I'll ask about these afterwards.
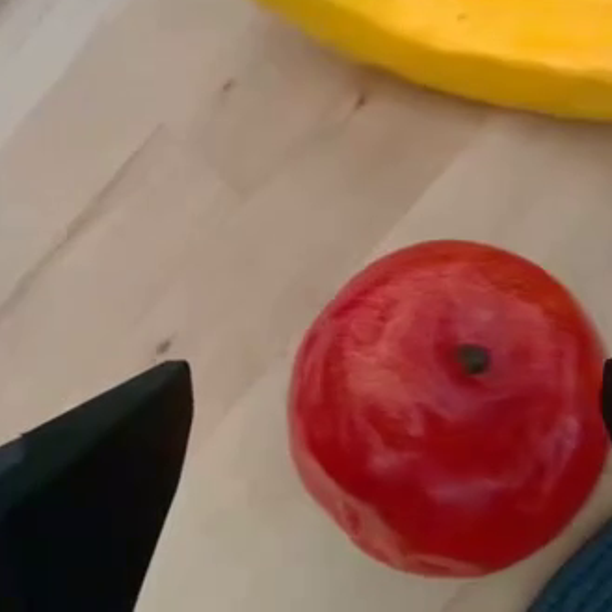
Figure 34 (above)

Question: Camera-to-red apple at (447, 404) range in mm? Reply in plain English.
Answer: I'd say 120 mm.

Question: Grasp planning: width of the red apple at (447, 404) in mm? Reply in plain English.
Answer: I'd estimate 71 mm.

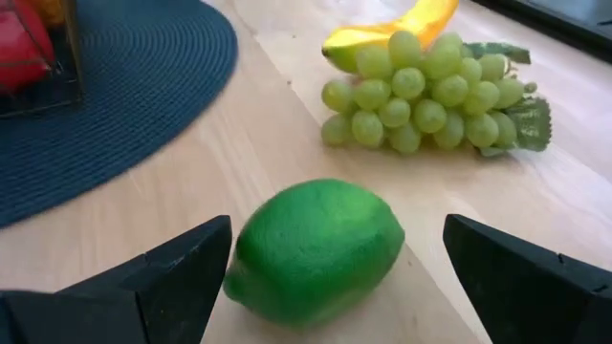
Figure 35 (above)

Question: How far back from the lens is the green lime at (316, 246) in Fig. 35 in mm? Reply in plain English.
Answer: It's roughly 96 mm from the lens.

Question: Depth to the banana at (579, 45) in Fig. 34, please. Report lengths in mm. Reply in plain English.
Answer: Depth: 168 mm.

